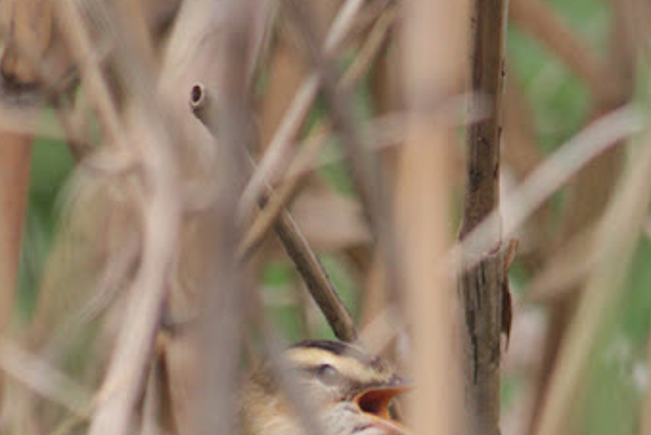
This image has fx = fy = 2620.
Please estimate how far the spot at pixel column 37, row 4 lies from the broken reed stalk at column 286, row 240. [millimetres] Reply in plain English.
The 3D distance between the spot at pixel column 37, row 4 and the broken reed stalk at column 286, row 240 comes to 66 millimetres.
Between the spot at pixel column 389, row 83 and the broken reed stalk at column 286, row 240, which is further from where the shot was taken? Reply in plain English.
Of the broken reed stalk at column 286, row 240 and the spot at pixel column 389, row 83, the one farther from the camera is the spot at pixel column 389, row 83.
What's the range from the camera to the spot at pixel column 481, row 301? [millimetres] Reply in plain English.
The estimated depth of the spot at pixel column 481, row 301 from the camera is 457 millimetres.
From the camera's point of view, is the spot at pixel column 223, row 359 more than 700 millimetres away? Yes or no?
no
Compute the depth of the spot at pixel column 37, row 4 in camera coordinates. [millimetres] Reply in plain English.
The depth of the spot at pixel column 37, row 4 is 495 millimetres.
Judging from the image, how far is the spot at pixel column 481, row 301 from the spot at pixel column 223, row 359? [millimetres] Reply in plain English.
The spot at pixel column 481, row 301 and the spot at pixel column 223, row 359 sit about 113 millimetres from each other.
